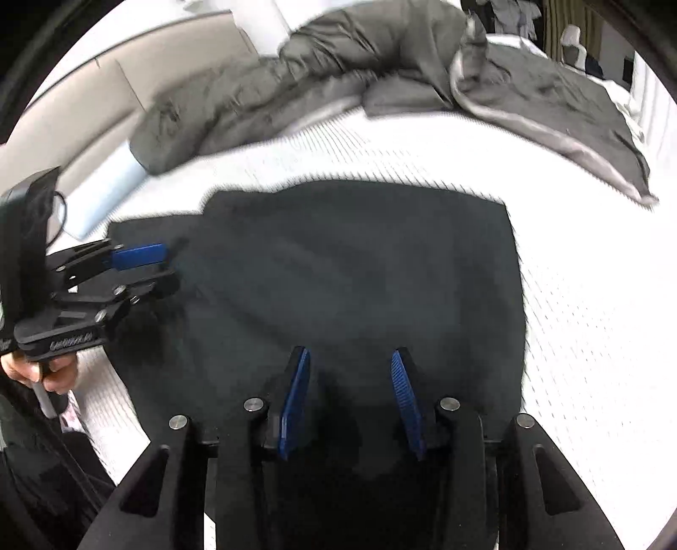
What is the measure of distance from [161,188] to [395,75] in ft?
2.08

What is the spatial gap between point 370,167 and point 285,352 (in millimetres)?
250

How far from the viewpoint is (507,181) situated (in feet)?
0.80

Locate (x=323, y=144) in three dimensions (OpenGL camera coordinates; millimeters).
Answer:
(-42, 245, -387)

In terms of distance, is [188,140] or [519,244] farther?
[188,140]

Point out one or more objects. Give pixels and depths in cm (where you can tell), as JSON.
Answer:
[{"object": "rumpled olive-grey duvet", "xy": [263, 92], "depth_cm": 43.7}, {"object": "grey blanket", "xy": [549, 96]}, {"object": "bed", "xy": [593, 321]}, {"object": "pants", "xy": [346, 270]}]

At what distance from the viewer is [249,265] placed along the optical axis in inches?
7.47

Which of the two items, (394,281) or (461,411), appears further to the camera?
(394,281)

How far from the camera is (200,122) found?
18.14 inches

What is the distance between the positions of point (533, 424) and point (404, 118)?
489mm

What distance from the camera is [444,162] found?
0.28m

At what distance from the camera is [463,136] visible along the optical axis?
0.32 meters

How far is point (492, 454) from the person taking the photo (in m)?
0.06

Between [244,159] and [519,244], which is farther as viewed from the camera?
[244,159]

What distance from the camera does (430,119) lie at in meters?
0.38

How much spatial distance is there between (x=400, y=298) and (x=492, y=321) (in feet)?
0.19

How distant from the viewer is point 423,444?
0.204 ft

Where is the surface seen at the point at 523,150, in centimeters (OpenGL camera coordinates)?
(26.3, 21.0, -28.4)
